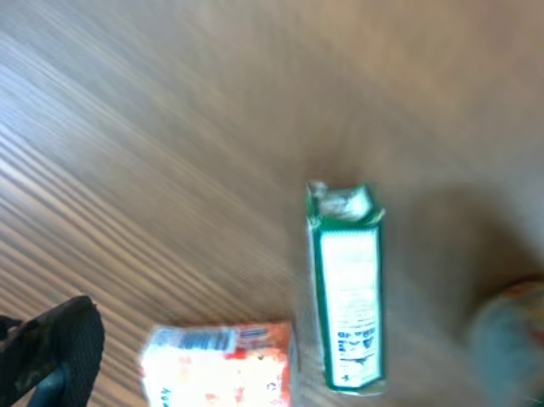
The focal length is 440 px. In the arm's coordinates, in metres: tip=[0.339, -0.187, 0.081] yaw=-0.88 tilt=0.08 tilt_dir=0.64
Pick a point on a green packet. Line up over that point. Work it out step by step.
Green packet: pixel (343, 210)
Going straight down, the gripper lands at: (326, 168)
Offset right in the image ≈ 0.006 m
Offset up in the image ≈ -0.007 m
Image right, in the arm's axes = (cos(yaw), sin(yaw)) = (cos(-0.88), sin(-0.88)) = (0.637, -0.771)
Image up, in the arm's axes = (-sin(yaw), cos(yaw)) = (0.771, 0.637)
Move = offset right × image right + offset up × image up = 0.006 × (0.637, -0.771) + (-0.007) × (0.771, 0.637) = (-0.002, -0.009) m
Goal = tip + move = (0.339, -0.187) + (-0.002, -0.009) = (0.337, -0.196) m
Length of the move = √((-0.002)² + (-0.009)²) = 0.009 m
Lined up to begin with (within 0.02 m)? 0.009 < 0.02, so yes
